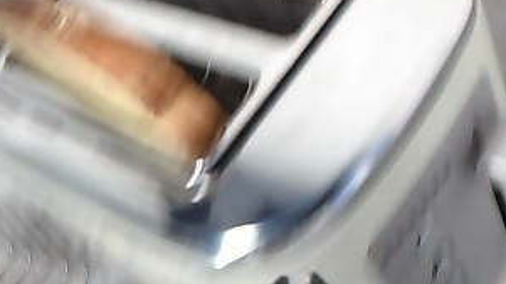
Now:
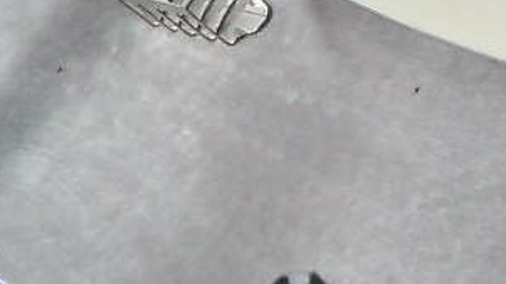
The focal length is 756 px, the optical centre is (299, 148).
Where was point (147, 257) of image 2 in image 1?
out of view
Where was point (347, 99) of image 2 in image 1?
out of view
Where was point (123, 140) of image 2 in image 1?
out of view
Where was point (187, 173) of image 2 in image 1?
out of view
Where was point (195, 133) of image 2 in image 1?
out of view
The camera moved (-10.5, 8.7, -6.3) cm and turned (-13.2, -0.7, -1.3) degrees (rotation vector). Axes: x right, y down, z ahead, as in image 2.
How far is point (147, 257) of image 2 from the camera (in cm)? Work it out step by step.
Match in image 1: out of view, so can't triangulate
Depth ≈ 50.3 cm
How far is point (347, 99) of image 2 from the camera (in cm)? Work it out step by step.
Match in image 1: out of view, so can't triangulate
Depth ≈ 49.5 cm
